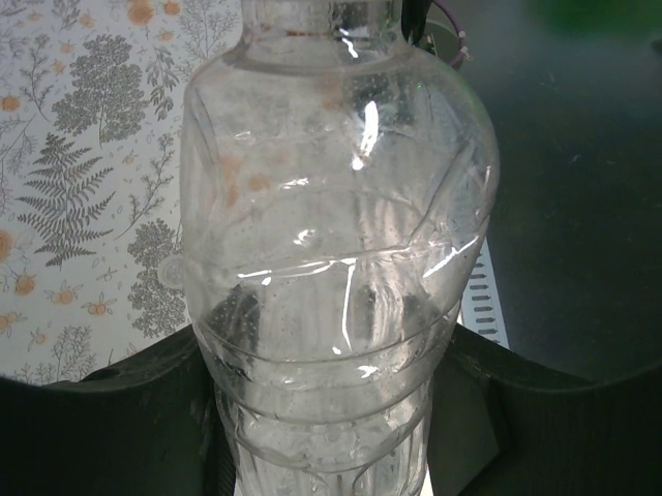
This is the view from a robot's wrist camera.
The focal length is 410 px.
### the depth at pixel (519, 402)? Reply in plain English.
Seen from the camera, pixel (519, 402) lies at a depth of 62 millimetres.

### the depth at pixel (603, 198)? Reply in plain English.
Seen from the camera, pixel (603, 198) lies at a depth of 441 millimetres.

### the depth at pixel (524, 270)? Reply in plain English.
Seen from the camera, pixel (524, 270) lies at a depth of 412 millimetres.

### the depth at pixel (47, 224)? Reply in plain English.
Seen from the camera, pixel (47, 224) lies at a depth of 412 millimetres.

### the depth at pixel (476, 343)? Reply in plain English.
Seen from the camera, pixel (476, 343) lies at a depth of 95 millimetres.

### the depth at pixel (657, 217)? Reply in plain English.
Seen from the camera, pixel (657, 217) lies at a depth of 436 millimetres.

